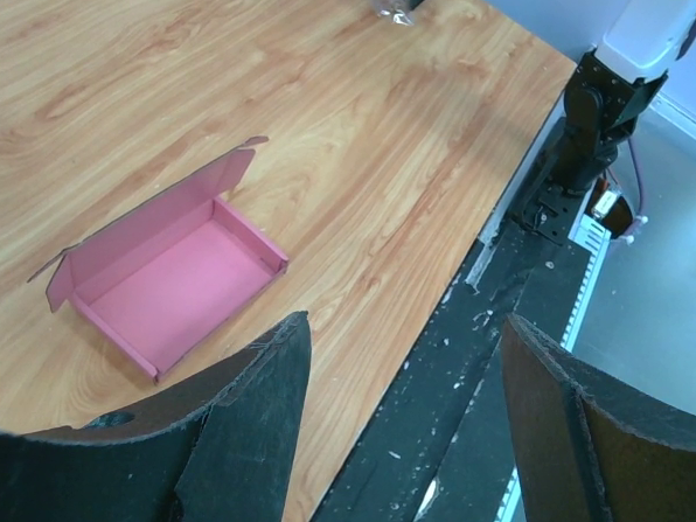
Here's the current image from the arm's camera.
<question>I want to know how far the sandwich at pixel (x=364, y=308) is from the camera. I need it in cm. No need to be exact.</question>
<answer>Not found</answer>
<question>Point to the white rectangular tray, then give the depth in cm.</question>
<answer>Not in frame</answer>
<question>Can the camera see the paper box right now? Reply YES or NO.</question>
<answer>YES</answer>
